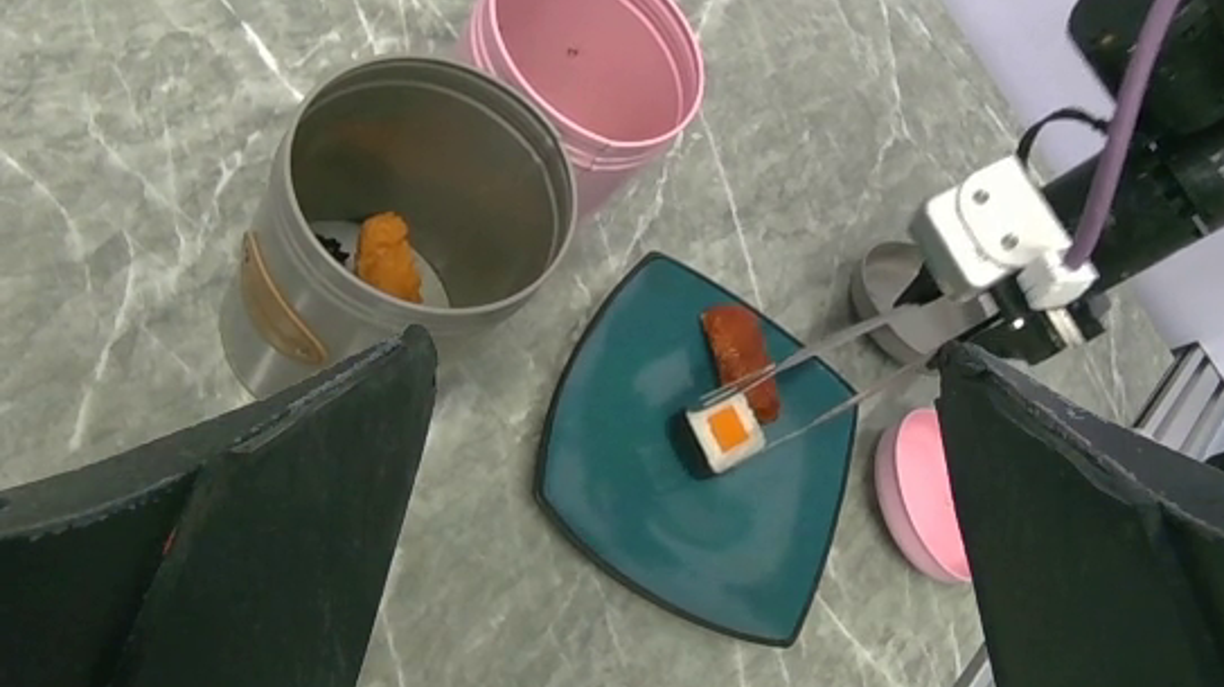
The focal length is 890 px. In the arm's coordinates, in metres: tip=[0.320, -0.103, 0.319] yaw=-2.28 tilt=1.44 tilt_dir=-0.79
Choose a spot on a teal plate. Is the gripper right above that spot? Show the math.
Teal plate: pixel (729, 550)
Going straight down, the gripper lands at: (323, 602)
Error right in the picture ≈ 0.199 m
Error up in the picture ≈ 0.044 m
Picture right, in the arm's axes = (cos(yaw), sin(yaw)) = (cos(-2.28), sin(-2.28)) = (-0.651, -0.759)
Picture up, in the arm's axes = (-sin(yaw), cos(yaw)) = (0.759, -0.651)
Move = error right * picture right + error up * picture up = 0.199 * (-0.651, -0.759) + 0.044 * (0.759, -0.651) = (-0.096, -0.180) m
Target = tip + move = (0.320, -0.103) + (-0.096, -0.180) = (0.224, -0.283) m
Length of the move = sqrt((-0.096)^2 + (-0.180)^2) = 0.204 m
Lined up (within 0.02 m)? 0.204 >= 0.02, so no
